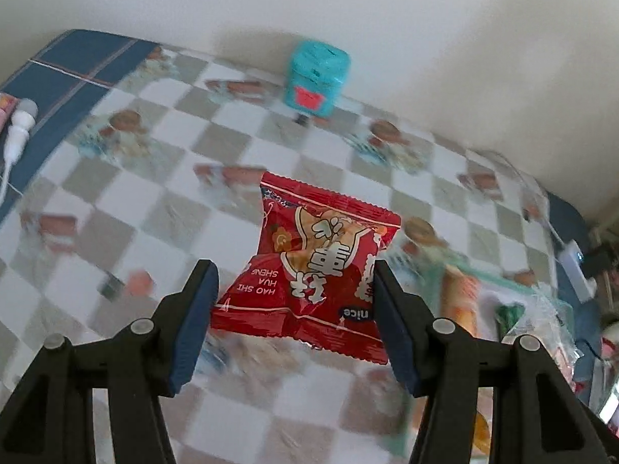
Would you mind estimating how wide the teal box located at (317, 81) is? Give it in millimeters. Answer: 79
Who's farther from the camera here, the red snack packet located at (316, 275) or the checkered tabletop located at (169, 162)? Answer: checkered tabletop
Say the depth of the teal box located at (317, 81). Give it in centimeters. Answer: 40.2
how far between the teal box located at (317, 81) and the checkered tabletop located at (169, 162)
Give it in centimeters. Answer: 22.1
